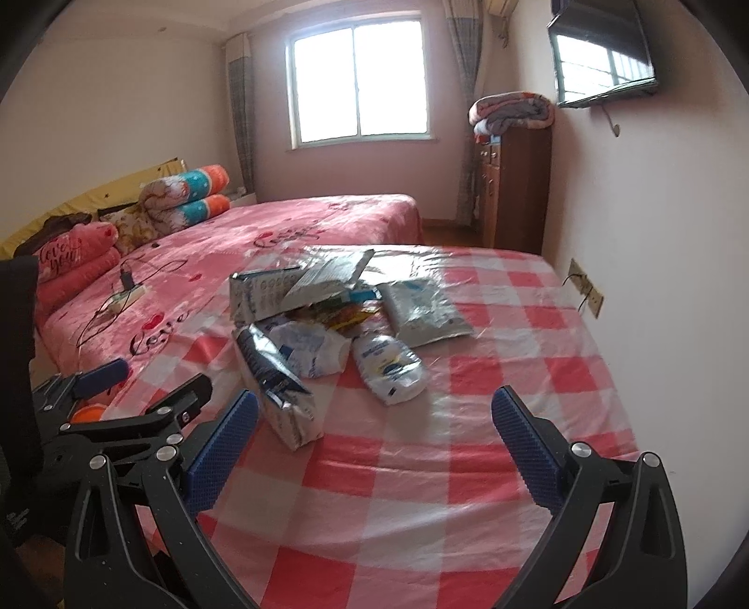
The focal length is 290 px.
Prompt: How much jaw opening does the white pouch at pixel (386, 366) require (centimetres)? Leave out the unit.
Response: 5.9

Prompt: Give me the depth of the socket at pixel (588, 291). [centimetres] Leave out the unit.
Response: 88.4

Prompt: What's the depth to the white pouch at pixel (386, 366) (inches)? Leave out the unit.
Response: 10.9

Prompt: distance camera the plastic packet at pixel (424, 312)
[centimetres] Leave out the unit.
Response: 34.6

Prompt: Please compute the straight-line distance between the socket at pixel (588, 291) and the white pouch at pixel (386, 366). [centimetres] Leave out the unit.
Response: 100.7

